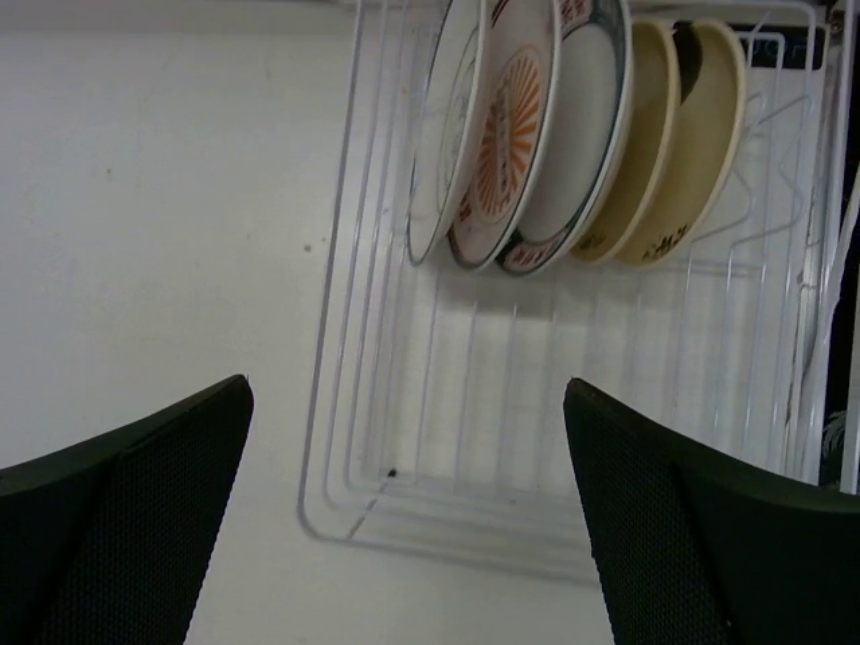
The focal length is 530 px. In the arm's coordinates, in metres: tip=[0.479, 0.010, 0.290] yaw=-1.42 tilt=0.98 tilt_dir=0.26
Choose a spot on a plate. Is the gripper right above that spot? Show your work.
Plate: at (527, 26)
Where the gripper would land: (477, 379)
Error right in the picture ≈ 0.039 m
Error up in the picture ≈ 0.215 m
Picture right, in the arm's axes = (cos(yaw), sin(yaw)) = (cos(-1.42), sin(-1.42)) = (0.150, -0.989)
Picture up, in the arm's axes = (-sin(yaw), cos(yaw)) = (0.989, 0.150)
Move = error right · picture right + error up · picture up = 0.039 · (0.150, -0.989) + 0.215 · (0.989, 0.150) = (0.218, -0.006) m
Goal = tip + move = (0.479, 0.010) + (0.218, -0.006) = (0.697, 0.004) m
Length of the move = √(0.218² + (-0.006)²) = 0.218 m
Lined up (within 0.02 m)? 0.218 ≥ 0.02, so no
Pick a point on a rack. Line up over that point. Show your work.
Rack: at (437, 457)
Where the gripper would land: (477, 379)
Error right in the picture ≈ -0.032 m
Error up in the picture ≈ -0.064 m
Picture right, in the arm's axes = (cos(yaw), sin(yaw)) = (cos(-1.42), sin(-1.42)) = (0.150, -0.989)
Picture up, in the arm's axes = (-sin(yaw), cos(yaw)) = (0.989, 0.150)
Move = error right · picture right + error up · picture up = -0.032 · (0.150, -0.989) + (-0.064) · (0.989, 0.150) = (-0.068, 0.022) m
Goal = tip + move = (0.479, 0.010) + (-0.068, 0.022) = (0.411, 0.032) m
Length of the move = √((-0.068)² + 0.022²) = 0.071 m
Lined up before moving (within 0.02 m)? 0.071 ≥ 0.02, so no
